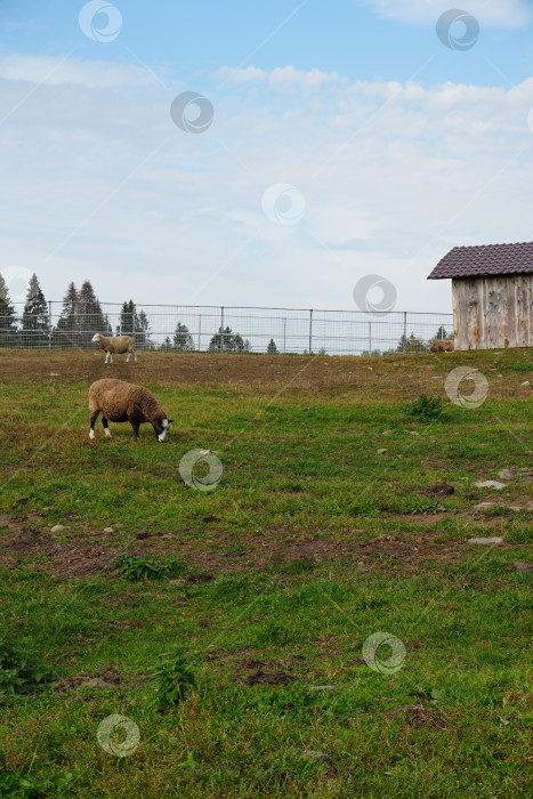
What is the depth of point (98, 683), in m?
5.729
